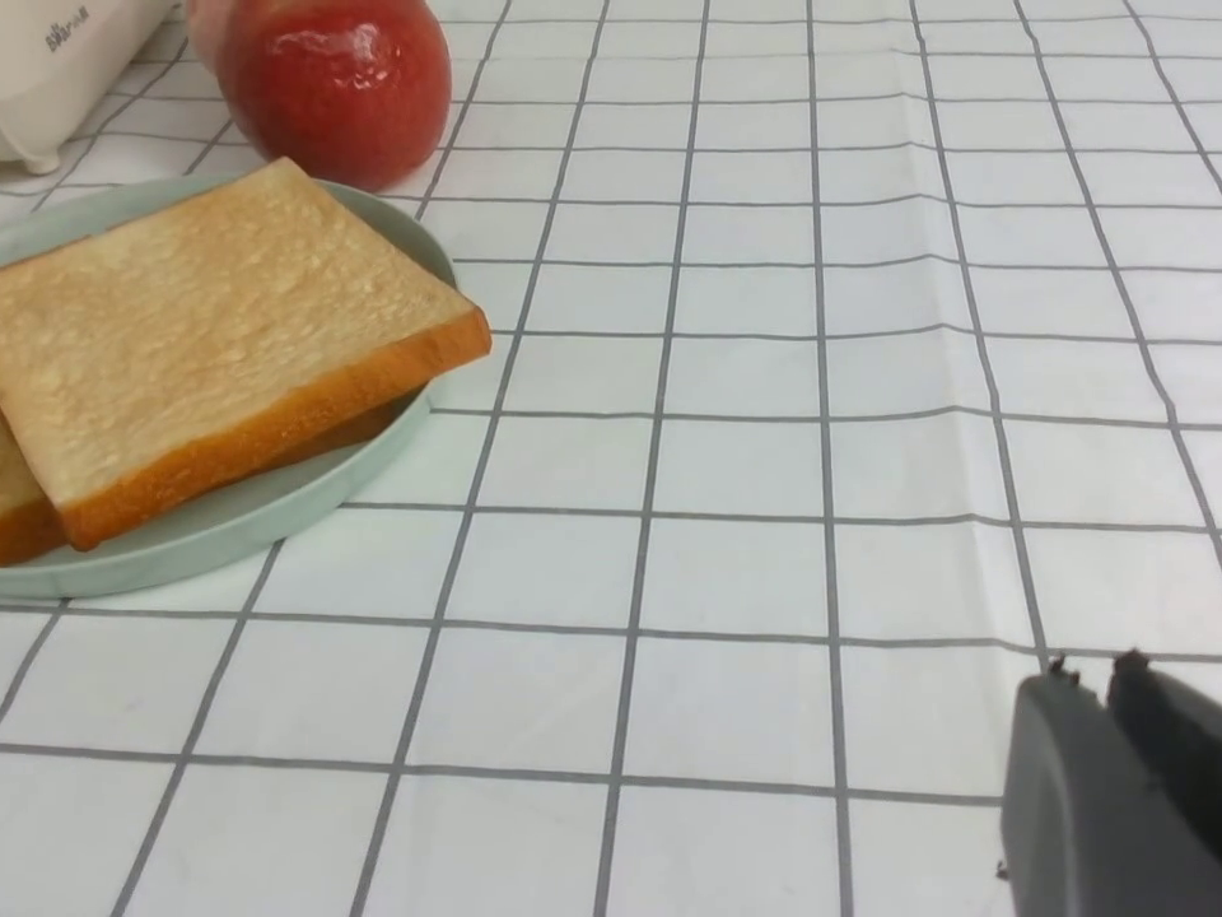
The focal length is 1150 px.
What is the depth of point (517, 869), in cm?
23.3
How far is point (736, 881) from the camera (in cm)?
22.6
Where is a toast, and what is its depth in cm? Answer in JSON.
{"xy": [185, 324], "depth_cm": 31.3}
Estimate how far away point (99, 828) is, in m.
0.247
